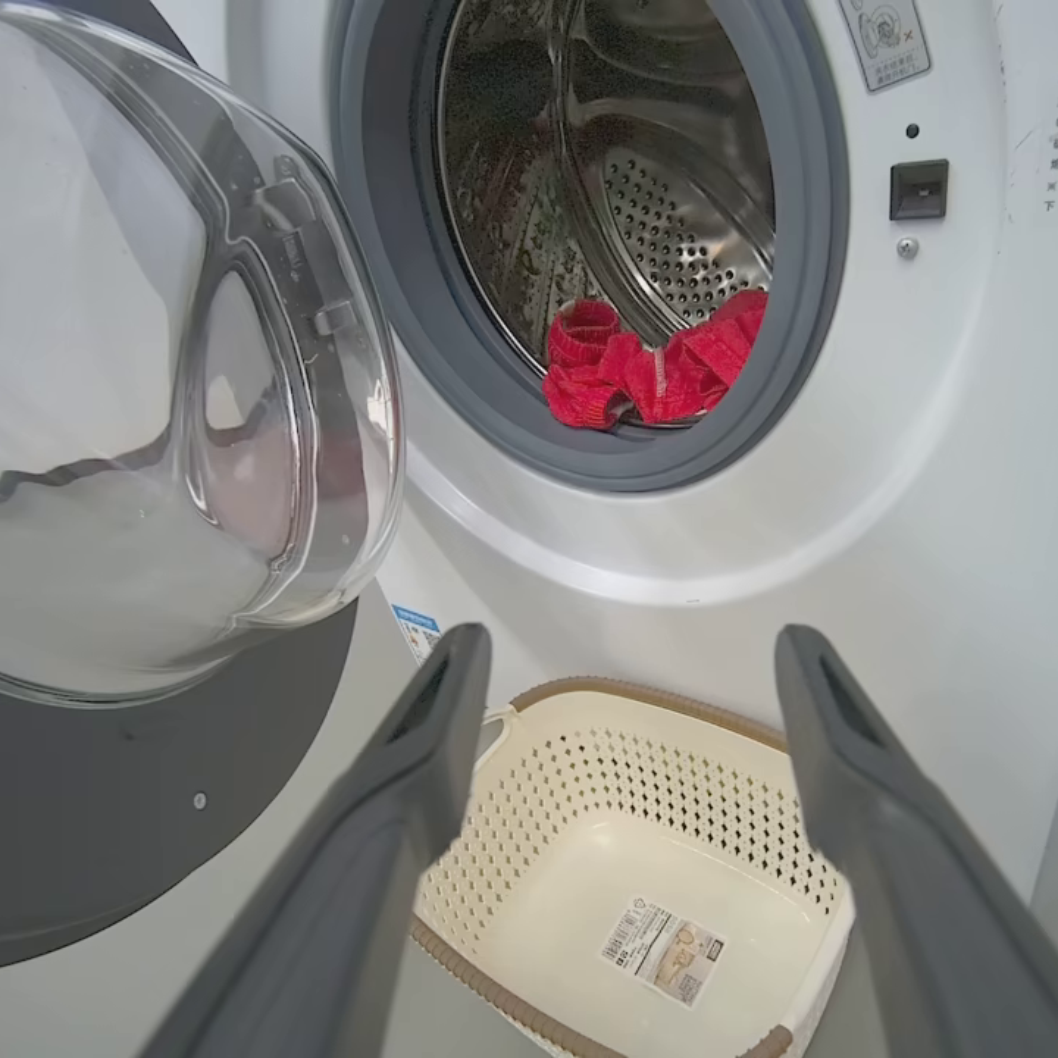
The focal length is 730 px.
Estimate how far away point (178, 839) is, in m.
0.333
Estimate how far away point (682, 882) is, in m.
0.555
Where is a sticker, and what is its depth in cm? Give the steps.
Position in the image: (664, 949)
Opposite edges: (617, 923), (710, 974)
Size in pixels = √((710 − 617)² + (974 − 923)²) = 106 px
Physical size ≈ 7.4 cm
Distance = focal length × physical size / size in pixels = 730 × 7.4 / 106 = 51.0 cm
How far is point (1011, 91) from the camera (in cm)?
24.5
